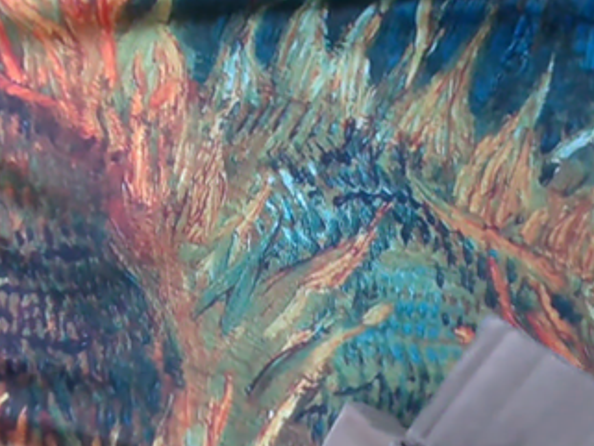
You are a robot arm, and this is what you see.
The distance from the camera to the spot at pixel 385,271 is 0.426 m.
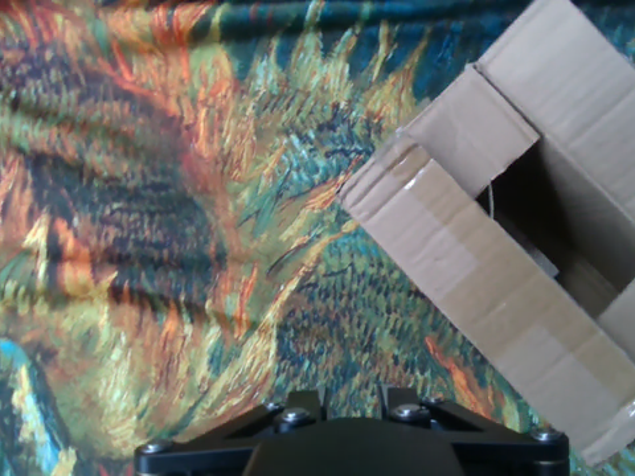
The distance from the camera to the spot at pixel 528,274 is 0.315 m.
